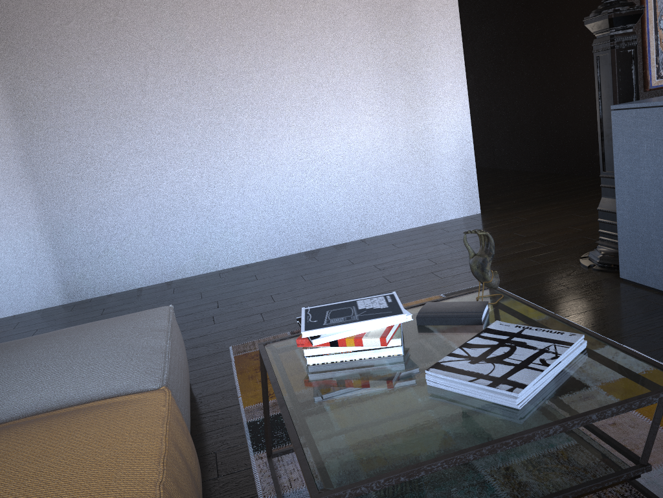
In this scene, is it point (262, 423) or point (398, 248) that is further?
point (398, 248)

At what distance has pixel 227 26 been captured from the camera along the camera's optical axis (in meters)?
4.16

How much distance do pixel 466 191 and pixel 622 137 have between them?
2.26 metres

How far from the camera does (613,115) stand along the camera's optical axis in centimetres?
262

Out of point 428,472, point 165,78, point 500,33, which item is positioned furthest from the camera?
point 500,33

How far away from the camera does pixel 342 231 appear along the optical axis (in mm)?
4652

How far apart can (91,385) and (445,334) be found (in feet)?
3.37

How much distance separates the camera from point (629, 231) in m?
2.68

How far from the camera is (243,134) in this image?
4.32 metres

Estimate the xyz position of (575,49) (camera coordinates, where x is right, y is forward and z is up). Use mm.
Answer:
(2365, 5555, 1962)

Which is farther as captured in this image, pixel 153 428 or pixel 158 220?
pixel 158 220

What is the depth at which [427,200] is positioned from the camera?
478cm

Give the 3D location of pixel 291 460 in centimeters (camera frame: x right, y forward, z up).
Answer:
(-12, 177, -64)

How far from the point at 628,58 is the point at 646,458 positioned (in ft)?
7.53

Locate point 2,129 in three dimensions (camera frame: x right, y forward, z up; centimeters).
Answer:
(-225, 394, 84)

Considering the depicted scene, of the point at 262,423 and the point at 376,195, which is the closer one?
the point at 262,423

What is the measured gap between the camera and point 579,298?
105 inches

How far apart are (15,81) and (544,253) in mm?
3652

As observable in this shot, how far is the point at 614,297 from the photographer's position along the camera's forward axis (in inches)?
103

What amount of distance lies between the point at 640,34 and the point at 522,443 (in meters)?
5.08

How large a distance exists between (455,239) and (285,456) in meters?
2.69

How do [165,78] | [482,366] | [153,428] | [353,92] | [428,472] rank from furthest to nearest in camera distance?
[353,92], [165,78], [153,428], [482,366], [428,472]

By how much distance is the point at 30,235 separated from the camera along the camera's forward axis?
13.5 ft
